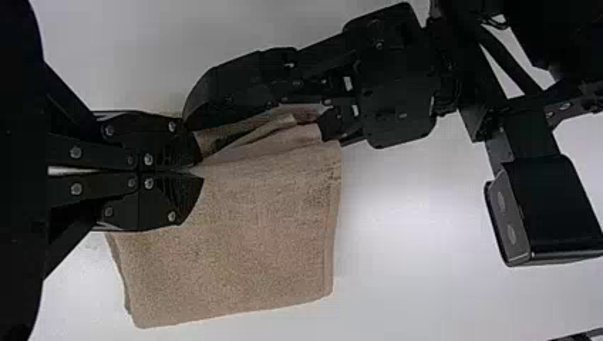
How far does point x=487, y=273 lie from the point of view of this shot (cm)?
about 42.6 centimeters
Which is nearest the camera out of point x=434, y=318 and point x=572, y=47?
point x=572, y=47
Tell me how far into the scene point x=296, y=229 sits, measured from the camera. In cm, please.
about 26.8 centimeters
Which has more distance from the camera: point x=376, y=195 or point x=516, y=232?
point x=376, y=195
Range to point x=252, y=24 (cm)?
about 23.8 centimeters
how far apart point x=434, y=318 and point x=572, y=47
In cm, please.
about 40.3 centimeters
